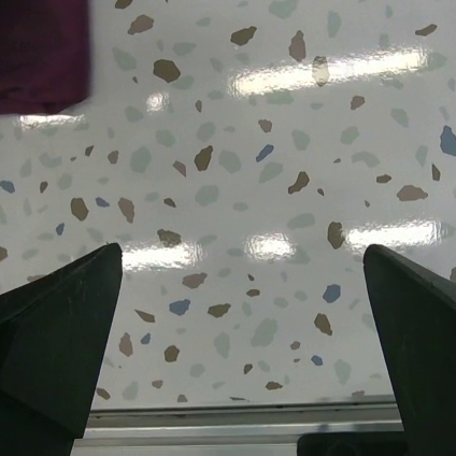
left or right to line up w/ the purple cloth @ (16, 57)? Left, as far as I can tell.
How far does the hand need to go straight ahead to be even with the purple cloth? No need to be exact. 7 inches.
